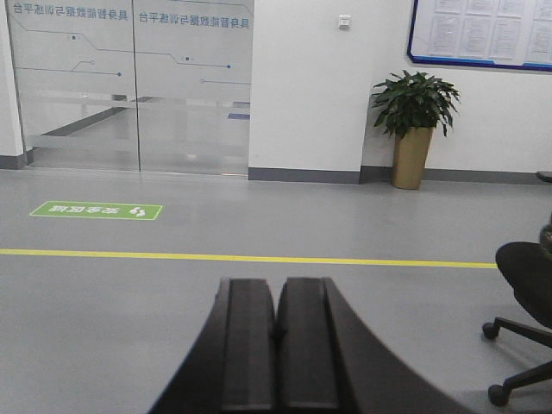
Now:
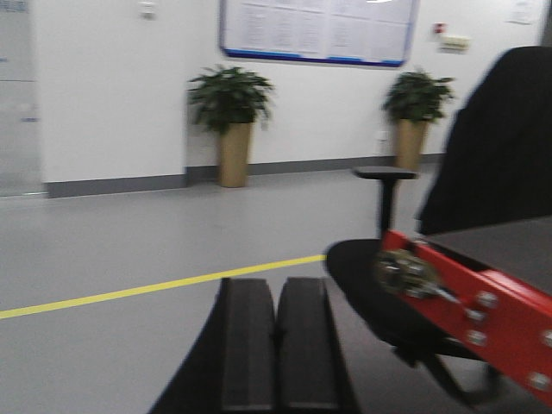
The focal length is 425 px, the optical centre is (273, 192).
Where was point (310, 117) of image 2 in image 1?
[500, 125]
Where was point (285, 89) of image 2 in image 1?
[472, 95]
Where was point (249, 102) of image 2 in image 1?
[432, 107]
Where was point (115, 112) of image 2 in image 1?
[307, 112]
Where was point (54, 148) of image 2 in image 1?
[257, 140]
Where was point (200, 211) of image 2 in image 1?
[370, 205]
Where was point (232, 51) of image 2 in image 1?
[419, 58]
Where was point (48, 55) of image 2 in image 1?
[262, 64]
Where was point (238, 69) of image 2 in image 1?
[423, 75]
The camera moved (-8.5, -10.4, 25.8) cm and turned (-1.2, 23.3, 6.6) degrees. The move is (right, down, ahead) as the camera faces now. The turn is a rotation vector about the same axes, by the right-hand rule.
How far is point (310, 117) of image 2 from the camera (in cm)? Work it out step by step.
In image 1: (500, 125)
Lens distortion: small
Corrected for the turn = (500, 125) rotated by (1.2, -23.3, -6.6) degrees = (301, 110)
Parallax in x = 301 − 310 = -9 px, too small to triangulate
Depth by eye ≈ 395.4 cm
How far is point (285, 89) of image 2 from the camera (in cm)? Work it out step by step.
In image 1: (472, 95)
Lens distortion: small
Corrected for the turn = (472, 95) rotated by (1.2, -23.3, -6.6) degrees = (276, 84)
Parallax in x = 276 − 285 = -9 px, too small to triangulate
Depth by eye ≈ 376.4 cm
